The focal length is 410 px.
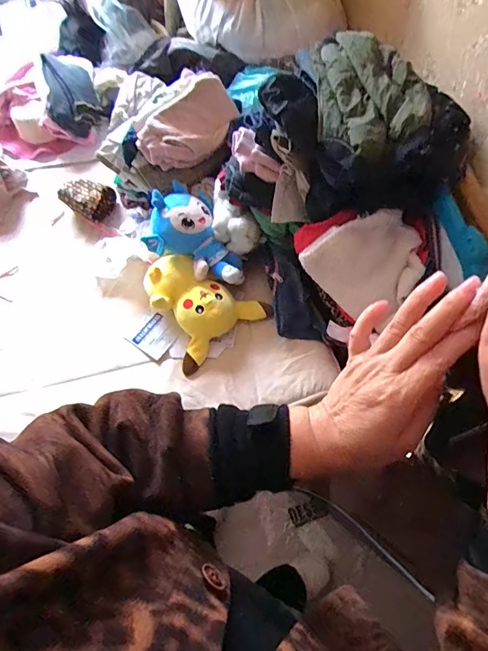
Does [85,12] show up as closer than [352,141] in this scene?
No

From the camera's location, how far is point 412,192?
853 mm

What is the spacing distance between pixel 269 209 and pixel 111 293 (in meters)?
0.472

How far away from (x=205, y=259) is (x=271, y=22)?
2.232 ft

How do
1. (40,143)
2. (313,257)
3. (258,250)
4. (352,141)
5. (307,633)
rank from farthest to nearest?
(40,143)
(258,250)
(313,257)
(352,141)
(307,633)

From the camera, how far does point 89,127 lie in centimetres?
133.7

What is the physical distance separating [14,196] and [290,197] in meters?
0.879

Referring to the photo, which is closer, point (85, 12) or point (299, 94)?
point (299, 94)

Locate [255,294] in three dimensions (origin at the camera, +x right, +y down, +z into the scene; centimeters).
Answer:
(2.9, -7.7, 103.7)

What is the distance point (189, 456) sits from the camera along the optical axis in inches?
11.88

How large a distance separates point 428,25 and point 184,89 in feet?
1.944

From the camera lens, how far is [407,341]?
11.30 inches

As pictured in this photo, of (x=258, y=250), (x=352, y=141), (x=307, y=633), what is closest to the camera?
(x=307, y=633)

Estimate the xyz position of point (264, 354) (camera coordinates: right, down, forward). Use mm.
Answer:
(49, 71, 1014)

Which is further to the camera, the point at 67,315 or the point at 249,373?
the point at 67,315

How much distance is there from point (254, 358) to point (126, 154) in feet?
2.076

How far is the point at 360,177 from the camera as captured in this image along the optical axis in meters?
0.823

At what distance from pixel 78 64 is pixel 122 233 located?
2.071 ft

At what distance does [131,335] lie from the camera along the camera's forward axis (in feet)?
3.451

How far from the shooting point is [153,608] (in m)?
0.215

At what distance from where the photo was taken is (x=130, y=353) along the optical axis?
1.030 meters

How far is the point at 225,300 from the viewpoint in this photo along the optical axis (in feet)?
3.312

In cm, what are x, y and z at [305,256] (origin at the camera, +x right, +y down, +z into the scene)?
(14.0, -15.5, 93.6)
